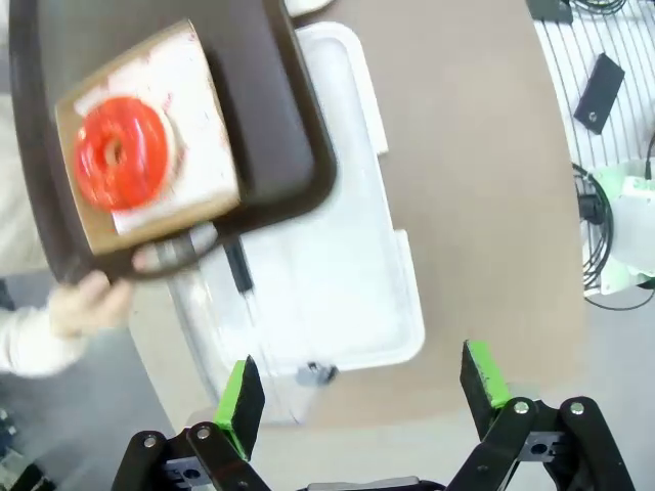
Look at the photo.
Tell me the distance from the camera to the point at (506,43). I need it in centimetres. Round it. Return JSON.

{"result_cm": 39}

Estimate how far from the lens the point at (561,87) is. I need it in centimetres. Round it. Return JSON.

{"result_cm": 51}

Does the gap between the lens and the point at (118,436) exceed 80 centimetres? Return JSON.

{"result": true}

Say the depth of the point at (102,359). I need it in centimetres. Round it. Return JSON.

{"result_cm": 174}

